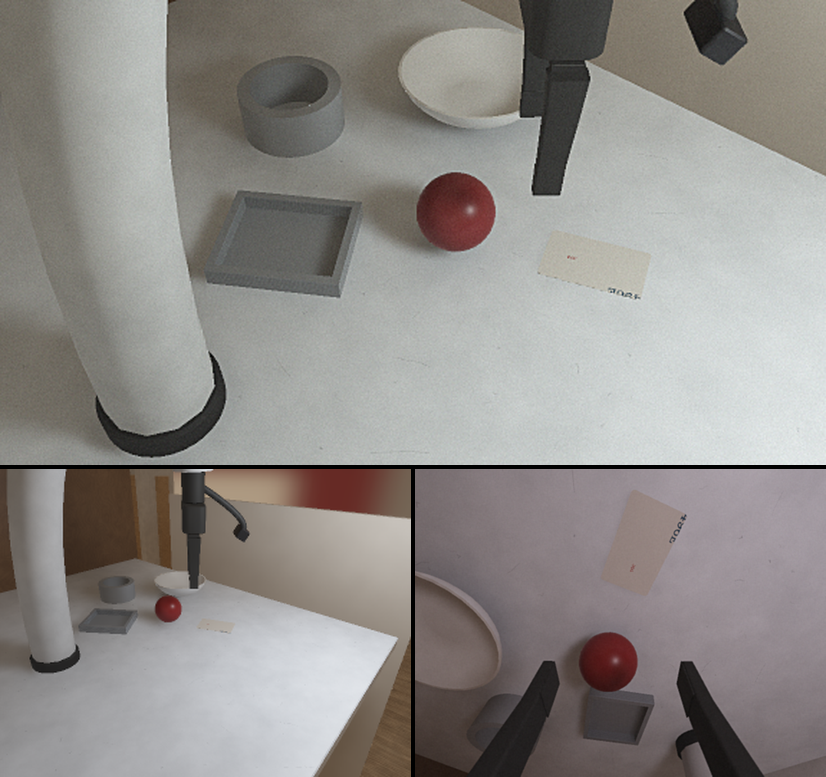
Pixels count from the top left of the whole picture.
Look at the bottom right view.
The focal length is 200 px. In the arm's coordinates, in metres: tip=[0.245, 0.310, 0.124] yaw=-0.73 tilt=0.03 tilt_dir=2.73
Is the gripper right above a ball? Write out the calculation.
Ball: pixel (608, 661)
Where the gripper would land: (621, 600)
Offset right in the picture ≈ -0.012 m
Offset up in the picture ≈ -0.039 m
Picture right, in the arm's axes = (cos(yaw), sin(yaw)) = (cos(-0.73), sin(-0.73)) = (0.745, -0.667)
Picture up, in the arm's axes = (-sin(yaw), cos(yaw)) = (0.667, 0.745)
Move = offset right × picture right + offset up × picture up = -0.012 × (0.745, -0.667) + (-0.039) × (0.667, 0.745) = (-0.035, -0.021) m
Target = tip + move = (0.245, 0.310) + (-0.035, -0.021) = (0.210, 0.289) m
Length of the move = √((-0.035)² + (-0.021)²) = 0.041 m
Lined up (within 0.02 m)? 0.041 ≥ 0.02, so no
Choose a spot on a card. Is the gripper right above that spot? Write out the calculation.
Card: pixel (642, 543)
Where the gripper would land: (621, 600)
Offset right in the picture ≈ 0.020 m
Offset up in the picture ≈ 0.061 m
Picture right, in the arm's axes = (cos(yaw), sin(yaw)) = (cos(-0.73), sin(-0.73)) = (0.745, -0.667)
Picture up, in the arm's axes = (-sin(yaw), cos(yaw)) = (0.667, 0.745)
Move = offset right × picture right + offset up × picture up = 0.020 × (0.745, -0.667) + 0.061 × (0.667, 0.745) = (0.056, 0.032) m
Target = tip + move = (0.245, 0.310) + (0.056, 0.032) = (0.301, 0.342) m
Length of the move = √(0.056² + 0.032²) = 0.064 m
Lined up (within 0.02 m)? 0.064 ≥ 0.02, so no
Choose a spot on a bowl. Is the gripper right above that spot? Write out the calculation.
Bowl: pixel (453, 637)
Where the gripper would land: (621, 600)
Offset right in the picture ≈ -0.215 m
Offset up in the picture ≈ -0.053 m
Picture right, in the arm's axes = (cos(yaw), sin(yaw)) = (cos(-0.73), sin(-0.73)) = (0.745, -0.667)
Picture up, in the arm's axes = (-sin(yaw), cos(yaw)) = (0.667, 0.745)
Move = offset right × picture right + offset up × picture up = -0.215 × (0.745, -0.667) + (-0.053) × (0.667, 0.745) = (-0.196, 0.104) m
Target = tip + move = (0.245, 0.310) + (-0.196, 0.104) = (0.049, 0.414) m
Length of the move = √((-0.196)² + 0.104²) = 0.222 m
Lined up (within 0.02 m)? 0.222 ≥ 0.02, so no
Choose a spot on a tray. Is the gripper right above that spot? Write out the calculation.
Tray: pixel (617, 716)
Where the gripper would land: (621, 600)
Offset right in the picture ≈ -0.007 m
Offset up in the picture ≈ -0.209 m
Picture right, in the arm's axes = (cos(yaw), sin(yaw)) = (cos(-0.73), sin(-0.73)) = (0.745, -0.667)
Picture up, in the arm's axes = (-sin(yaw), cos(yaw)) = (0.667, 0.745)
Move = offset right × picture right + offset up × picture up = -0.007 × (0.745, -0.667) + (-0.209) × (0.667, 0.745) = (-0.145, -0.151) m
Target = tip + move = (0.245, 0.310) + (-0.145, -0.151) = (0.100, 0.159) m
Length of the move = √((-0.145)² + (-0.151)²) = 0.209 m
Lined up (within 0.02 m)? 0.209 ≥ 0.02, so no
